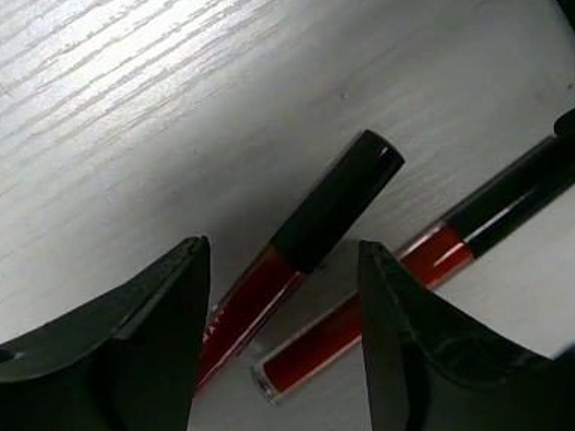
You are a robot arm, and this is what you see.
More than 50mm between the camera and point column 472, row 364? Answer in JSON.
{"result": true}
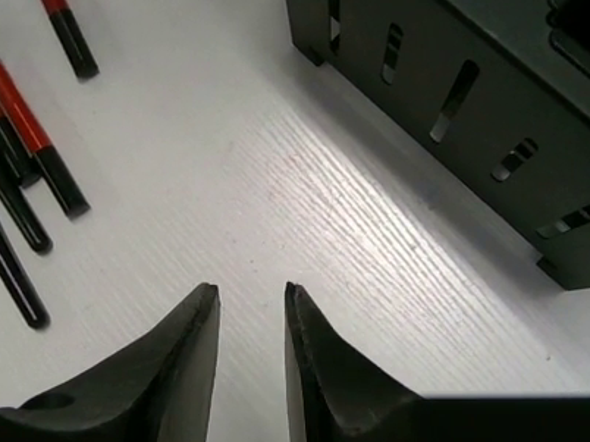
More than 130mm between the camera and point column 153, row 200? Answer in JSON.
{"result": true}
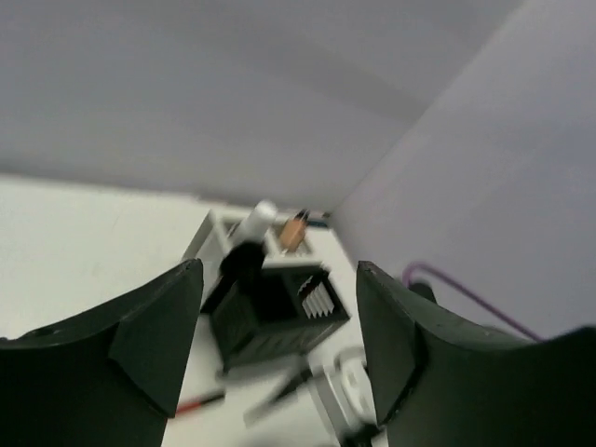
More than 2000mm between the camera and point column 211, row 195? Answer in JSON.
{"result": false}
